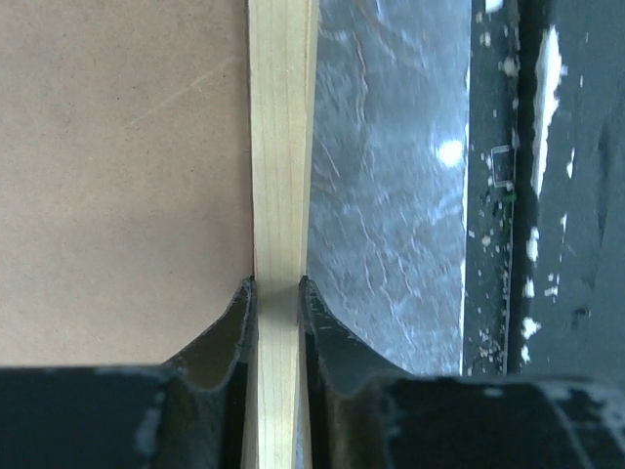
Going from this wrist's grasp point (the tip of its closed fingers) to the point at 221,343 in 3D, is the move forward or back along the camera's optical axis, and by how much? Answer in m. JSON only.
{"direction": "back", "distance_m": 0.061}

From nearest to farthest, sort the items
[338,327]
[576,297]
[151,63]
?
[338,327] → [151,63] → [576,297]

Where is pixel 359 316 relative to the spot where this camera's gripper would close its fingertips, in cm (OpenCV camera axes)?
(2.9, 1.2, 1.2)

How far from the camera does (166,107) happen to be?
12.8cm

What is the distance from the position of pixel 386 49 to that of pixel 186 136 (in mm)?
65

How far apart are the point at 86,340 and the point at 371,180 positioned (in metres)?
0.142

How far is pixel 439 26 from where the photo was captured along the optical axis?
0.364 feet

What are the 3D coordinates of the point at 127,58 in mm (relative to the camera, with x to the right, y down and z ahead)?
(-55, -52, 122)

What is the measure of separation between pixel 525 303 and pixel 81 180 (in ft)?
0.521

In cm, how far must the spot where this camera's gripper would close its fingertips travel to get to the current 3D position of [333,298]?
2.1

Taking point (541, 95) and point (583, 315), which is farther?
point (583, 315)

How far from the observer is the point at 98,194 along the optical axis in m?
0.145

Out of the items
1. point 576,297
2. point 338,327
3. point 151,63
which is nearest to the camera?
point 338,327

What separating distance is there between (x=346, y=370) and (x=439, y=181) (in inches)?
3.01

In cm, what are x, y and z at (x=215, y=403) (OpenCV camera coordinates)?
(-1.0, 1.7, 4.1)

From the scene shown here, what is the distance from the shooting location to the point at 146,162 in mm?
137

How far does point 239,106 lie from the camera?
4.97 inches

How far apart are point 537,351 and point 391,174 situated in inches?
3.39

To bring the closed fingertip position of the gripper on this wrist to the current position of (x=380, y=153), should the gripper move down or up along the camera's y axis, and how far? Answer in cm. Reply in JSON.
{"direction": "up", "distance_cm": 4.3}

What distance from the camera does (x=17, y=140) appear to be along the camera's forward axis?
13.8 centimetres

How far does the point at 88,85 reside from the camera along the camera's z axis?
0.416ft

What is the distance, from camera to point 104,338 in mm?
178

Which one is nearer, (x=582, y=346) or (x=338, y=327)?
(x=338, y=327)

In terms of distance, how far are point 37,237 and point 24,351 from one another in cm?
6.9

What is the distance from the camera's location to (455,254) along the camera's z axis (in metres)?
0.142

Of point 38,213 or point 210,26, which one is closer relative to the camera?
point 210,26

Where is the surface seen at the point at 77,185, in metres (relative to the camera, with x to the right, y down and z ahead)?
(-0.083, -0.017, 0.144)
